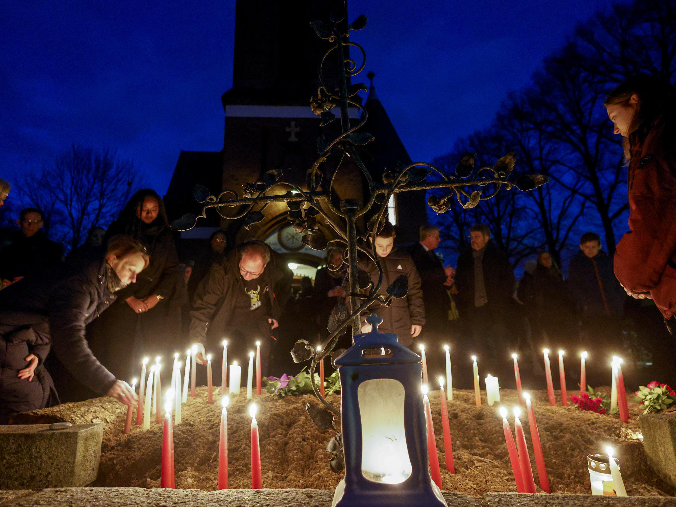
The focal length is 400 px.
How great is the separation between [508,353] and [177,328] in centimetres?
435

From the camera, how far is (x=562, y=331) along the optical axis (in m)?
5.46

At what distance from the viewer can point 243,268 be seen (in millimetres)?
4402

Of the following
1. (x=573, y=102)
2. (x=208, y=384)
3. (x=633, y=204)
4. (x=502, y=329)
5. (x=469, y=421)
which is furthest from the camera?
(x=573, y=102)

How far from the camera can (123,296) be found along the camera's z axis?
13.5 ft

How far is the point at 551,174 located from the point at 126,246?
18.4 meters

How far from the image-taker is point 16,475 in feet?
5.82

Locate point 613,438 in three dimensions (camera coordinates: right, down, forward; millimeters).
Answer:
(1663, 1119, 2298)

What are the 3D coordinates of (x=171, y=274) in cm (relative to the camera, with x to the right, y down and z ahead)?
(-182, 24, 445)

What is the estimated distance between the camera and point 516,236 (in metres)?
21.1

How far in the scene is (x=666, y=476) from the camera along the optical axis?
181 cm

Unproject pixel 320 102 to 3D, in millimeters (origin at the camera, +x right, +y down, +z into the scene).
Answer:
(-66, -593, 1560)

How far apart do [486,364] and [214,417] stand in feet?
12.5

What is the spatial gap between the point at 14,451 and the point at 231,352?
274cm

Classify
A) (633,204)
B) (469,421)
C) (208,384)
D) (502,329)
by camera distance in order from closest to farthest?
(633,204), (469,421), (208,384), (502,329)

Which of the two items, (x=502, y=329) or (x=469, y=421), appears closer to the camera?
(x=469, y=421)

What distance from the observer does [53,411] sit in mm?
2540

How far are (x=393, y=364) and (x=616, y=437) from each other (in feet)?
7.25

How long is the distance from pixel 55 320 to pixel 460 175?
2.66m

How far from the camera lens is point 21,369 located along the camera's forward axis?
2.78 meters

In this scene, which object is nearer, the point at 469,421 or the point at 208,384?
the point at 469,421

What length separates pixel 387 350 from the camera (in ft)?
3.70

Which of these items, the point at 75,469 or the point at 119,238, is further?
the point at 119,238
